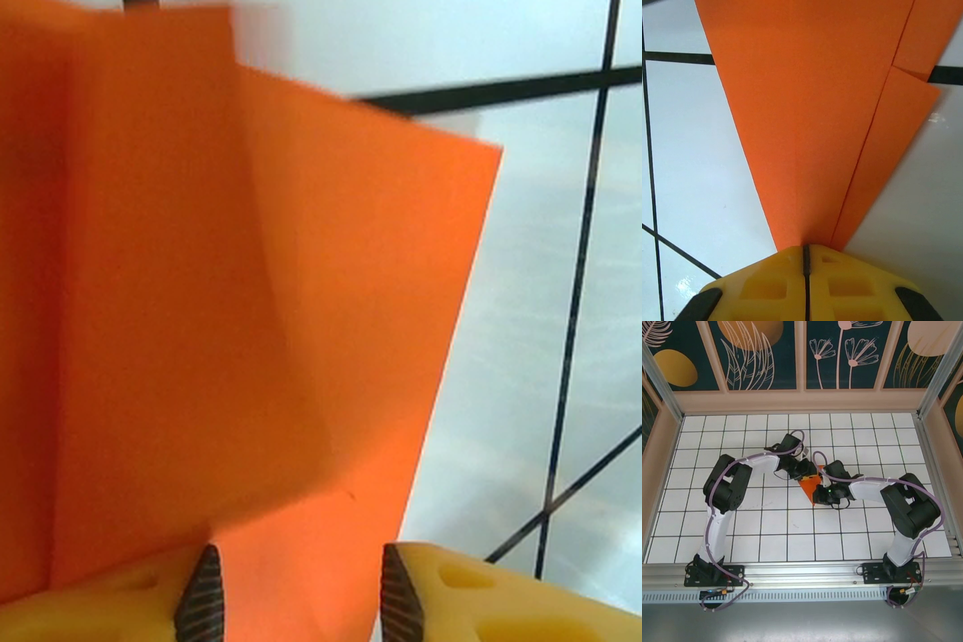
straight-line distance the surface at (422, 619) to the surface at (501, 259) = 7.3 cm
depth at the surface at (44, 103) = 6.2 cm
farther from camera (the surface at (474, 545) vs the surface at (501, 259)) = the surface at (474, 545)
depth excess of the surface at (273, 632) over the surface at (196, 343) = 2.8 cm
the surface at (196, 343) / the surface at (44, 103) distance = 3.1 cm
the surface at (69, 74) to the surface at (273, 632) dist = 8.5 cm
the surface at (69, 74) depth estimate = 6.3 cm
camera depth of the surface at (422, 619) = 6.9 cm
